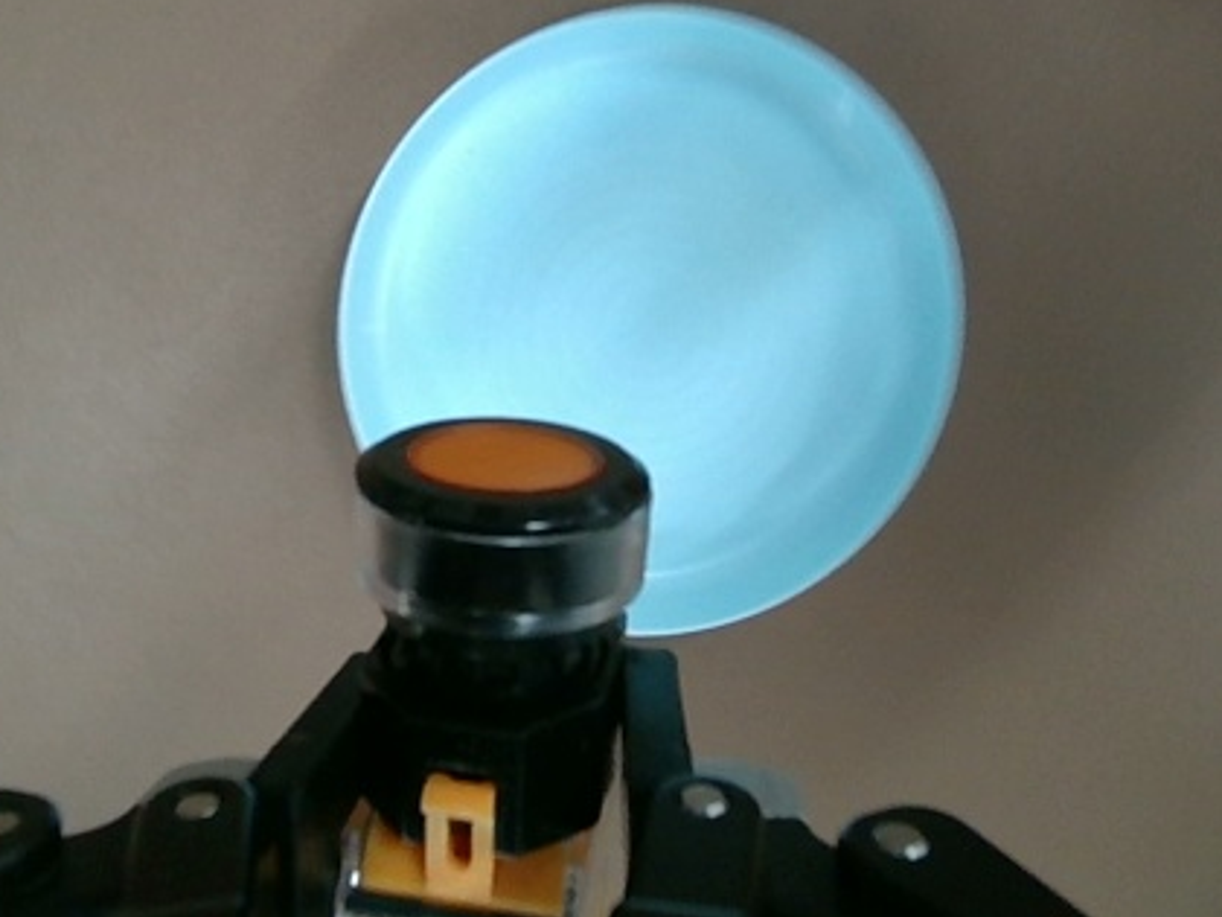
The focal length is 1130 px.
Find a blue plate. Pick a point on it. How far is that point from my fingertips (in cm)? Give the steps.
Where the fingertips would meet: pixel (500, 753), depth ≈ 16.4 cm
Blue plate: pixel (661, 234), depth ≈ 34.1 cm
Ahead = object depth - fingertip depth = 34.1 - 16.4 = 17.7 cm
Right of the fingertips ≈ 3.8 cm
Down from the fingertips ≈ -9.0 cm
Total distance = sqrt(ahead^2 + right^2 + down^2) = sqrt(17.7^2 + 3.8^2 + (-9.0)^2) = 20.2 cm
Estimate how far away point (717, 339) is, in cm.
34.8
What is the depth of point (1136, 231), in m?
0.37
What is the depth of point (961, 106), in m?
0.36
